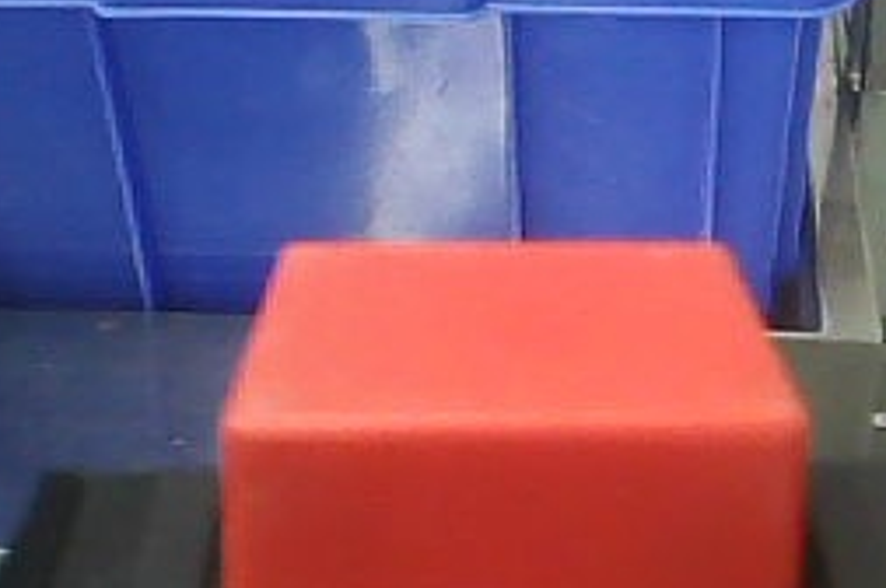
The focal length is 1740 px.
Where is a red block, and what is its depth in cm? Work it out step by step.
Location: (516, 463)
Endpoints: (225, 584), (800, 584)
Size in the image = 800 − 225 = 575 px
Real size ≈ 3.2 cm
Depth = focal length × real size ÷ size in the image = 1740 × 3.2 ÷ 575 = 9.7 cm
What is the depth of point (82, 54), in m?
0.55
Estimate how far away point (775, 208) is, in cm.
56.8
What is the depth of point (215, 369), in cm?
56.5
